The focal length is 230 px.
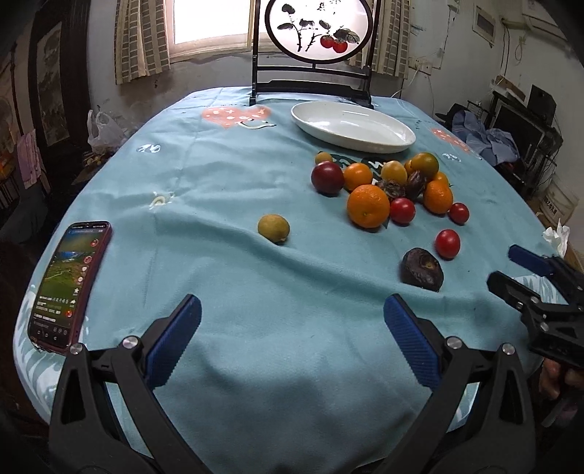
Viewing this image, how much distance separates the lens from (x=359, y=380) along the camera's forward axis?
0.367 feet

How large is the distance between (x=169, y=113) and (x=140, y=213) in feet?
1.234

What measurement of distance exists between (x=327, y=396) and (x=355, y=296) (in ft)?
0.271

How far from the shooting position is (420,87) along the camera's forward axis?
1.060 metres

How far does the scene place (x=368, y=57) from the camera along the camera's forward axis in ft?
1.655

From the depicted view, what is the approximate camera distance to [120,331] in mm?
125

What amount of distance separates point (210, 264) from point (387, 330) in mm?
153

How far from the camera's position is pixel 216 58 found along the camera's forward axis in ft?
2.974

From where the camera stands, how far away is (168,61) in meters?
0.799

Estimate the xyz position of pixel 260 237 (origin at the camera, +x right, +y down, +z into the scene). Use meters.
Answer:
(-0.027, 0.005, 0.192)

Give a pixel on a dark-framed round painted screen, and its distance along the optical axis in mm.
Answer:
(314, 47), 484 mm

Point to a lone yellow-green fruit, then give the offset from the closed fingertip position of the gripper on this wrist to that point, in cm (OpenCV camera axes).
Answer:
(273, 228), offset (-1.6, -3.8, 6.6)

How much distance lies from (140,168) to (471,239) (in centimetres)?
48.9

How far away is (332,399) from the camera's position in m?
0.103

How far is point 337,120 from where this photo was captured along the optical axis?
0.460 metres

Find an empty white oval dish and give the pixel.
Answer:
(387,140)

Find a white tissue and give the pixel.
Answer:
(556, 235)

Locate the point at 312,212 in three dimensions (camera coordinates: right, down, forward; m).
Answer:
(0.022, -0.020, 0.240)

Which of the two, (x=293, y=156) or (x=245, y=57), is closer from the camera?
(x=293, y=156)

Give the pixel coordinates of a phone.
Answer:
(69,284)

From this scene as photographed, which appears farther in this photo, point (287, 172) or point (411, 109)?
point (411, 109)

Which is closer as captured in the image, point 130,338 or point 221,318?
point 130,338
